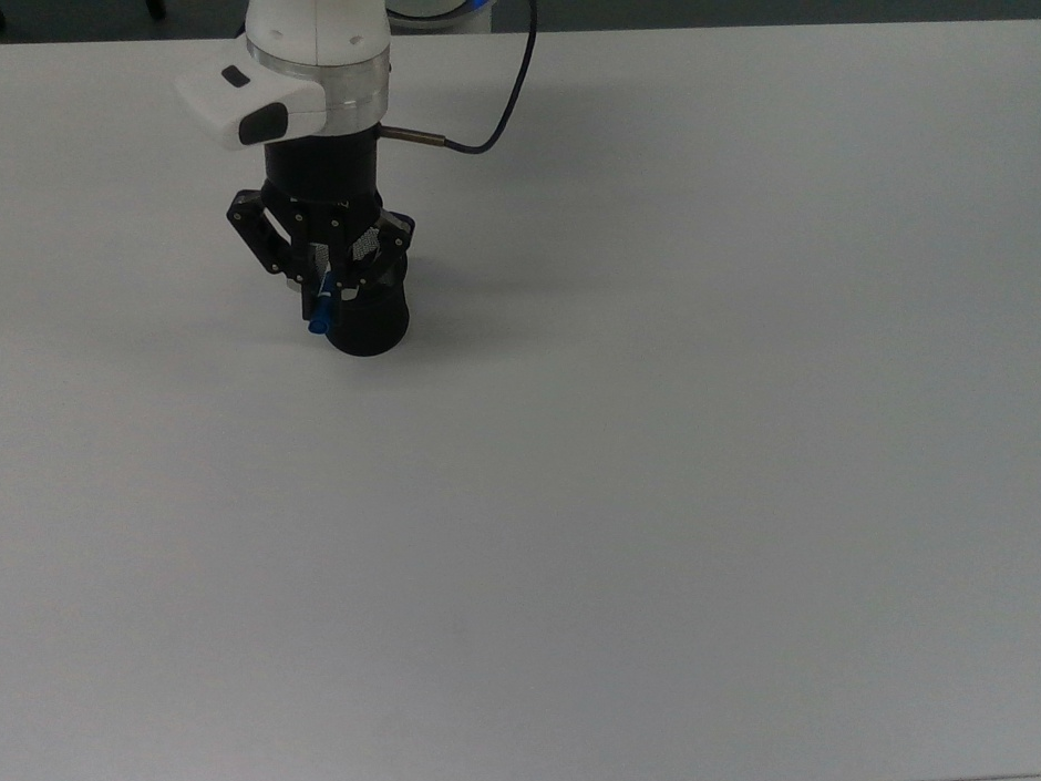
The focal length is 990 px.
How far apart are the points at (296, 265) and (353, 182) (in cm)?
9.9
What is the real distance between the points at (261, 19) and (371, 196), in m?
0.143
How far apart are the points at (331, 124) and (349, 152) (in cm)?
3.0
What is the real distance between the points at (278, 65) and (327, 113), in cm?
3.9
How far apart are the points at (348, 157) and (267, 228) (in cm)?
11.2
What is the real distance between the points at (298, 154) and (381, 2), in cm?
10.9
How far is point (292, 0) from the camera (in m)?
0.556
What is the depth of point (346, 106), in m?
0.604
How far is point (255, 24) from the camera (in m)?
0.581
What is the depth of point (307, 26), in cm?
56.6
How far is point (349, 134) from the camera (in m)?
0.637
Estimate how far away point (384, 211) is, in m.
0.700
